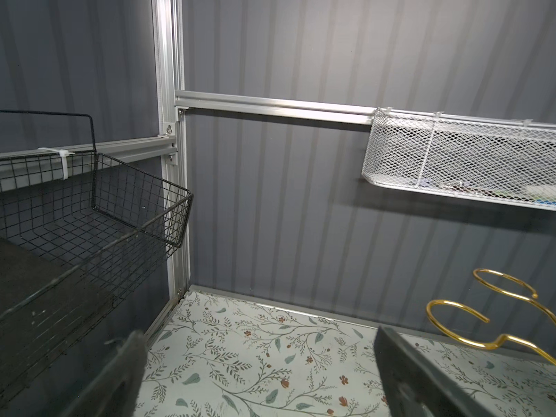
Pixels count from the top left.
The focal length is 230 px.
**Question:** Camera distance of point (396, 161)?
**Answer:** Roughly 0.392 m.

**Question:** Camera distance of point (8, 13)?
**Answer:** Roughly 0.221 m.

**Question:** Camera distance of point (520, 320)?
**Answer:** Roughly 0.593 m.

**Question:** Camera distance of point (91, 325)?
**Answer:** Roughly 0.194 m.

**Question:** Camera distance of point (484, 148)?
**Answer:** Roughly 0.379 m.

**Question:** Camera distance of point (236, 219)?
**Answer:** Roughly 0.599 m.

